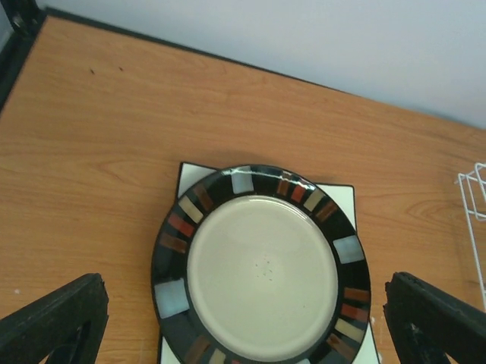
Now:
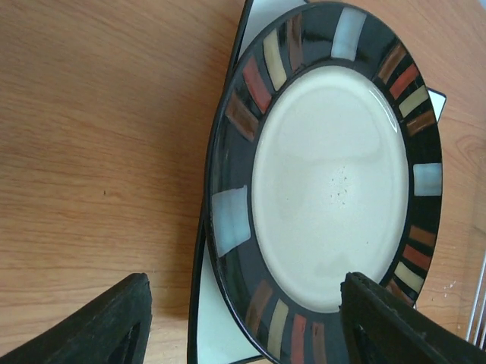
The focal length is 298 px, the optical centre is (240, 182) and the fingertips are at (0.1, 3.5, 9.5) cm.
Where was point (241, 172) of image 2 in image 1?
[177, 271]
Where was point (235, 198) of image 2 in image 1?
[174, 286]
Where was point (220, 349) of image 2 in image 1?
out of view
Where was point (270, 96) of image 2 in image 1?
[193, 227]
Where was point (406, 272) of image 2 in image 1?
[346, 326]
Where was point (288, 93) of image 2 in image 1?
[208, 221]
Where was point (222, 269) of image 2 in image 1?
[164, 326]
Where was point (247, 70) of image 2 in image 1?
[172, 221]
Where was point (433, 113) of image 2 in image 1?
[334, 202]
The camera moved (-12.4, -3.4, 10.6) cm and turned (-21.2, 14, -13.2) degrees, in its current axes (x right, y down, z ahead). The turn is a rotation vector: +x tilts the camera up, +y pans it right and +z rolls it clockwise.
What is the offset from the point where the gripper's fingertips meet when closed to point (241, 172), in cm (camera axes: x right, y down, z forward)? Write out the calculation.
Same point in image 1: (177, 271)
Lens distortion: small
Without the rotation = (177, 271) rotated by (21.2, -14, 13.2) degrees = (91, 135)
Shift in x = 91 - 241 = -150 px
Pixels from centre = 91 - 240 = -149 px
Depth = (focal length * move right - pixels from centre * move ahead) / shift = (298 * (-12.4) - (-149) * 10.6) / (-150) = (-3695.2 - (-1579.4)) / (-150) = -2115.8 / (-150) = 14.1 cm
Right of the camera = (x - centre x) * depth / focal length = (241 - 240) * 14.1 / 298 = 0.0 cm
Down from the camera = (y - centre y) * depth / focal length = (172 - 182) * 14.1 / 298 = -0.5 cm
Offset = (right, down, depth) - fingertips = (0.0, -0.5, 14.1) - (0.1, 3.5, 9.5) = (-0.1, -4.0, 4.6) cm
Between the fingers? no
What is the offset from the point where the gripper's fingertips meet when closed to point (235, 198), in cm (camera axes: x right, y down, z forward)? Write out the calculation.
Same point in image 1: (174, 286)
Lens distortion: small
Without the rotation = (174, 286) rotated by (21.2, -14, 13.2) degrees = (86, 149)
Shift in x = 86 - 235 = -149 px
Pixels from centre = 86 - 240 = -154 px
Depth = (focal length * move right - pixels from centre * move ahead) / shift = (298 * (-12.4) - (-154) * 10.6) / (-149) = (-3695.2 - (-1632.4)) / (-149) = -2062.8 / (-149) = 13.8 cm
Right of the camera = (x - centre x) * depth / focal length = (235 - 240) * 13.8 / 298 = -0.2 cm
Down from the camera = (y - centre y) * depth / focal length = (198 - 182) * 13.8 / 298 = 0.7 cm
Offset = (right, down, depth) - fingertips = (-0.2, 0.7, 13.8) - (0.1, 3.5, 9.5) = (-0.3, -2.8, 4.3) cm
Between the fingers? no
